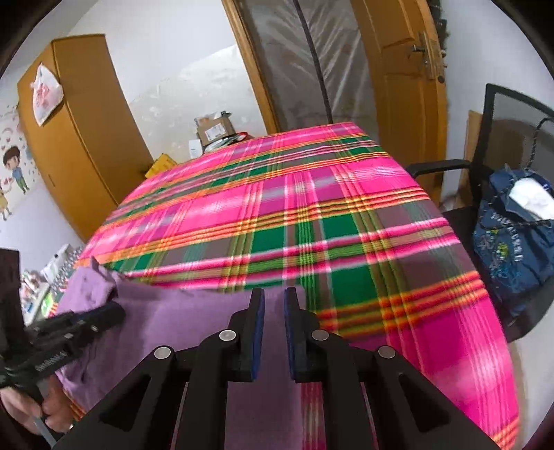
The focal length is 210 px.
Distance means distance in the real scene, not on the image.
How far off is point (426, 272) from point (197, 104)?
1.545 meters

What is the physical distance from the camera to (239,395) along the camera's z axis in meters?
0.112

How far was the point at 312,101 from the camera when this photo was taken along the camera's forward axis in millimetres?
1379

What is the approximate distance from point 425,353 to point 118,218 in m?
0.672

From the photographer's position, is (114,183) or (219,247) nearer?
(219,247)

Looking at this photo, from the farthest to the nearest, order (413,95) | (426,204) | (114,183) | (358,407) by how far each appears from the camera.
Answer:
1. (114,183)
2. (413,95)
3. (426,204)
4. (358,407)

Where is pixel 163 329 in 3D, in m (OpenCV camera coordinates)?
(-0.100, 0.081, 0.158)

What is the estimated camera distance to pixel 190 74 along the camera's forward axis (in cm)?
103.0

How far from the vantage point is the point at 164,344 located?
0.479ft

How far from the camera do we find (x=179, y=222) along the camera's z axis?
0.335 metres

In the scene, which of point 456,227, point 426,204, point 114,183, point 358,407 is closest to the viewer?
point 358,407

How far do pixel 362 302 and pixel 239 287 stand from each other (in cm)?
11.4

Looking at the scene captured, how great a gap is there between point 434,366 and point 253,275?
0.179 meters

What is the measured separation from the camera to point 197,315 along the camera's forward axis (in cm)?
16.1

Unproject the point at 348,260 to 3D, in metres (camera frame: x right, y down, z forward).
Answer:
(0.066, 0.021, 0.187)

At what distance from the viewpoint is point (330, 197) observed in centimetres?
26.5

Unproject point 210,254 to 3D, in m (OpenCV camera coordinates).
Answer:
(-0.080, 0.020, 0.249)

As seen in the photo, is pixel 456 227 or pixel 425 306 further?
pixel 456 227

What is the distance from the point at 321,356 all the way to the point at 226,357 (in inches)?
1.41

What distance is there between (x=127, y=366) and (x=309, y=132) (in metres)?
0.606

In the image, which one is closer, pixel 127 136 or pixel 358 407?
pixel 358 407

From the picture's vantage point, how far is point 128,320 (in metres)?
0.170

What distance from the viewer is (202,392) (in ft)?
0.160
